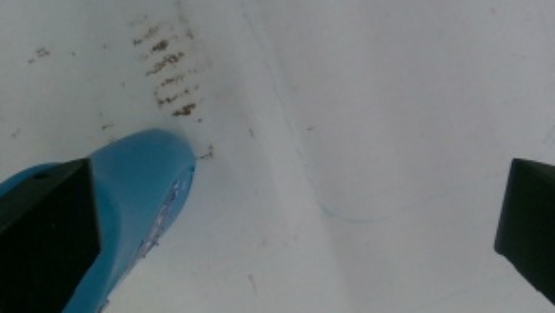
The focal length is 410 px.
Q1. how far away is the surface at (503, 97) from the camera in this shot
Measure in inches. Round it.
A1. ~11 in.

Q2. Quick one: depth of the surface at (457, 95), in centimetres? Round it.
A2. ~28 cm.

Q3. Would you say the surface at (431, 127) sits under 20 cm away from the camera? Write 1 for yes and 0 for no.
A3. 0

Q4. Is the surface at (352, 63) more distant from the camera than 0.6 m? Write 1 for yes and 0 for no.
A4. 0

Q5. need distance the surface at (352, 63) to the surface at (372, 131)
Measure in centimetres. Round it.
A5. ~5 cm.

